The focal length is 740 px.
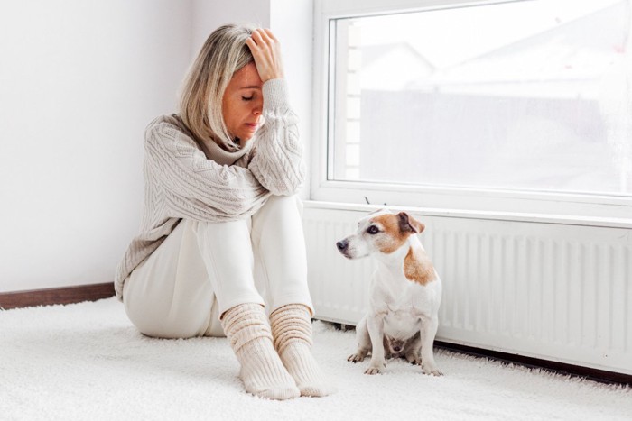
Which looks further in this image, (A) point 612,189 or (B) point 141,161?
(B) point 141,161

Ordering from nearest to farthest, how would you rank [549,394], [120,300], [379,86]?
[549,394], [120,300], [379,86]

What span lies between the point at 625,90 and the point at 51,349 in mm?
1704

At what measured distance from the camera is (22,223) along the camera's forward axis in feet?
8.45

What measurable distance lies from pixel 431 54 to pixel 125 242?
1342 mm

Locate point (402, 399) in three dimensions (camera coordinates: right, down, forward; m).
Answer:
(0.19, 0.42, 1.65)

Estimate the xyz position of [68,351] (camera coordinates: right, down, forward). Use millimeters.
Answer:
(-666, 379, 1999)

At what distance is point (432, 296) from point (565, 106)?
0.70 metres

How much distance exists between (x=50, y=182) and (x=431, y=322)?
1.48 metres

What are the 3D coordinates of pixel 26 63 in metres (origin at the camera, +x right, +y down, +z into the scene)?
(-0.99, -0.50, 2.54)

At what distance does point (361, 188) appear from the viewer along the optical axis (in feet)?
8.40

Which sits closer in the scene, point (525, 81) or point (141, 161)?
point (525, 81)

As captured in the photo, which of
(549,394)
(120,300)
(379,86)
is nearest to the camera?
(549,394)

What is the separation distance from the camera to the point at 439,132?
241 cm

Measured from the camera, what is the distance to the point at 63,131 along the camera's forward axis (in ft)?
8.68

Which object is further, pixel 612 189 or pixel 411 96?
pixel 411 96

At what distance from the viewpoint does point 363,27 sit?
2613 millimetres

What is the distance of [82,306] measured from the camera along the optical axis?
2631 millimetres

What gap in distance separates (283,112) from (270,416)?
790mm

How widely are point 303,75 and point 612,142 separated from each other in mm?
1102

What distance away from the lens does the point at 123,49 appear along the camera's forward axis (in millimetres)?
2785

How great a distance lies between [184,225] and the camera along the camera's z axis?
187 centimetres

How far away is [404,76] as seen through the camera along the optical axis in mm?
2502
